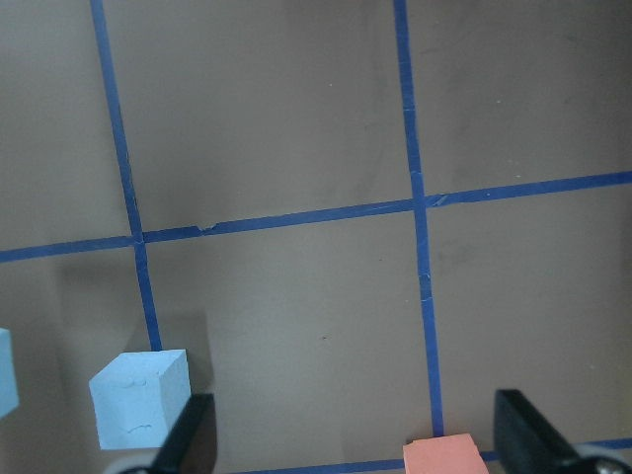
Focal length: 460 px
Say the depth of the surface at [74, 389]. Round it.
That's 43 cm.

Distance of the surface at [600, 169] from the lens? Round it.
Its depth is about 37 cm.

What's the distance from my viewpoint to the surface at [222, 118]? Round it.
The surface at [222, 118] sits about 38 cm away.

Based on this photo, what's the distance between the surface at [370, 269] and the surface at [68, 296]? Round it.
Roughly 27 cm in a straight line.

Please report the distance between the lens and the surface at [419, 428]. Round it.
Looks like 42 cm.

Find the distance between the surface at [31, 355] and the camera. Round it.
43 cm from the camera.

Could you check if the surface at [370, 269] is closer to the camera than 20 cm? True or false?
False.

